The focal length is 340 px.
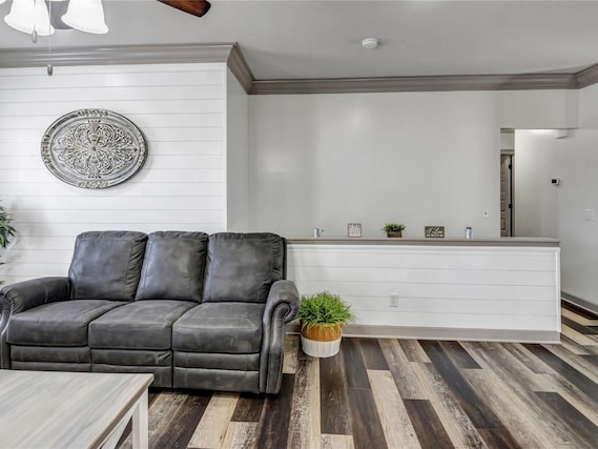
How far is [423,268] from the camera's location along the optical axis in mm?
3305

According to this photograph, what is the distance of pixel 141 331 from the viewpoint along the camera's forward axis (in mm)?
2292

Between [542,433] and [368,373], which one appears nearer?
[542,433]

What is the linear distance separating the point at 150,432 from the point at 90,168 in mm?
2536

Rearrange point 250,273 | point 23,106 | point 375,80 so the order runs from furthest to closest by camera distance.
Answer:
point 375,80
point 23,106
point 250,273

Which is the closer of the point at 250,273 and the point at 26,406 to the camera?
the point at 26,406

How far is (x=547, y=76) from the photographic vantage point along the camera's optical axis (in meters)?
4.20

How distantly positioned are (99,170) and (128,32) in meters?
1.31

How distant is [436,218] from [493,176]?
86cm

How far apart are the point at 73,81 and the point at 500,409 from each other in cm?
453

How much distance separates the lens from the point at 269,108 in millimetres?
4444

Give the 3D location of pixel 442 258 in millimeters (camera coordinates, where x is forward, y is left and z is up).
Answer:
(3284, -1355, -317)

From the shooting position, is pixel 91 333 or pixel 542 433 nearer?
pixel 542 433

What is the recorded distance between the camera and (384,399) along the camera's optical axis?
2287 mm

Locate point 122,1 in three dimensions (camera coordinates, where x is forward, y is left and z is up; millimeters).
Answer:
(2628, 1370, 1726)

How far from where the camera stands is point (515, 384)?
8.21 feet

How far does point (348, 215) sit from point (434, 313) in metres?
1.64

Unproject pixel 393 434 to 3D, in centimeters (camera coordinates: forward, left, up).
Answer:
(193, -52, -117)

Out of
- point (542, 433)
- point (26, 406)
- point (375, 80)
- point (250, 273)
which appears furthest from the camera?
point (375, 80)

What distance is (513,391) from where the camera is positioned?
2.40 metres

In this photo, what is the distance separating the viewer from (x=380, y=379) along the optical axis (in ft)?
8.38

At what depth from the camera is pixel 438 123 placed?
14.3 feet

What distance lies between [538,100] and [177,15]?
4245 millimetres
